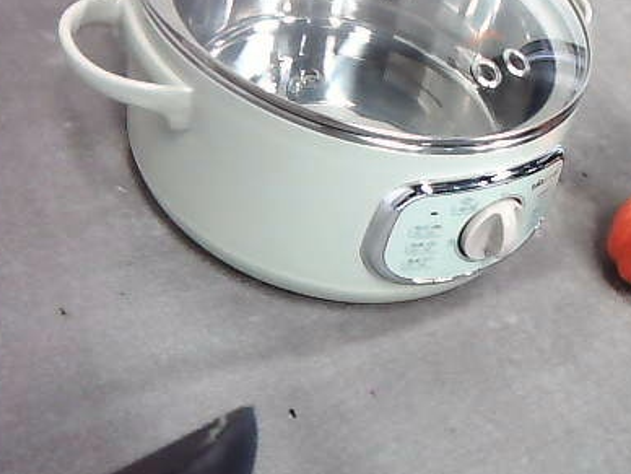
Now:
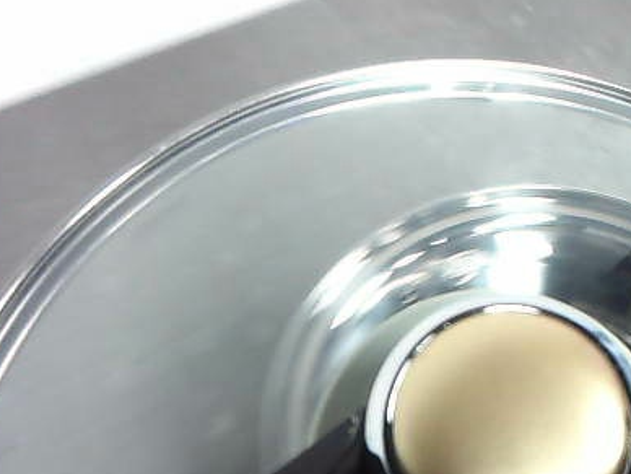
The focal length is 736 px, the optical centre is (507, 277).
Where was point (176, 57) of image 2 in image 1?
out of view
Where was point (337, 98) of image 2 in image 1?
out of view
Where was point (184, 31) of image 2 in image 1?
out of view
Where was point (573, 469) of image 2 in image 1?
out of view
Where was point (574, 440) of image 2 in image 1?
out of view
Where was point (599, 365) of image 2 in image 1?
out of view
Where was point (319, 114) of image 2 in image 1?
out of view
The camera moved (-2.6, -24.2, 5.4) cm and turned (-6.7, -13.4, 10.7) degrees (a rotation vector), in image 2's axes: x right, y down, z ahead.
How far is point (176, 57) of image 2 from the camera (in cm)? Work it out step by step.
Same point in image 1: out of view, so can't triangulate
Depth ≈ 63.3 cm
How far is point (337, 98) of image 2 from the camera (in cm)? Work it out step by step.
Same point in image 1: out of view, so can't triangulate
Depth ≈ 18.9 cm
